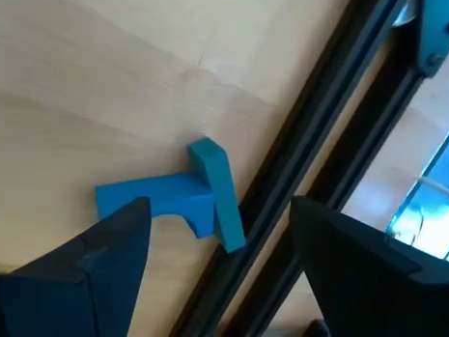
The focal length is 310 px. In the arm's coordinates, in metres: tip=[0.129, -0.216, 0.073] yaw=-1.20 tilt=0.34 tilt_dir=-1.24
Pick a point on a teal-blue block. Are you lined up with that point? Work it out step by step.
Teal-blue block: pixel (206, 153)
Spot straight below the gripper: (159, 143)
Gap right in the image: about 0.024 m
Gap up in the image: about -0.005 m
Image right, in the arm's axes = (cos(yaw), sin(yaw)) = (cos(-1.20), sin(-1.20)) = (0.362, -0.932)
Image up, in the arm's axes = (-sin(yaw), cos(yaw)) = (0.932, 0.362)
Move = gap right * image right + gap up * image up = 0.024 * (0.362, -0.932) + (-0.005) * (0.932, 0.362) = (0.004, -0.024) m
Goal = tip + move = (0.129, -0.216) + (0.004, -0.024) = (0.133, -0.240) m
Length of the move = sqrt(0.004^2 + (-0.024)^2) = 0.024 m
Lined up (within 0.02 m)? 0.024 >= 0.02, so no
